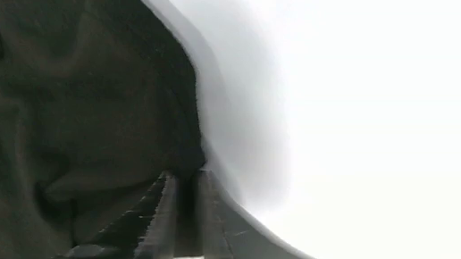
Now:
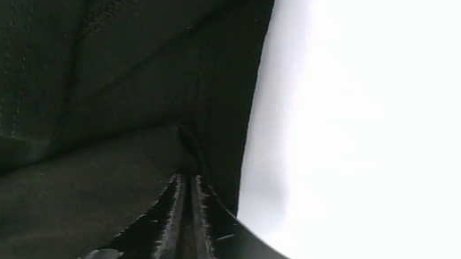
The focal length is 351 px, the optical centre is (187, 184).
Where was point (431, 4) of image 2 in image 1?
out of view
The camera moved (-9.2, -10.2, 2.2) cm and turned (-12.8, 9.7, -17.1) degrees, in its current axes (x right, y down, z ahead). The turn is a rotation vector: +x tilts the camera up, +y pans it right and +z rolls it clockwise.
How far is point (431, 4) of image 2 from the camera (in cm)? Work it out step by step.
Match in image 1: out of view, so can't triangulate
Depth ≈ 9.9 cm
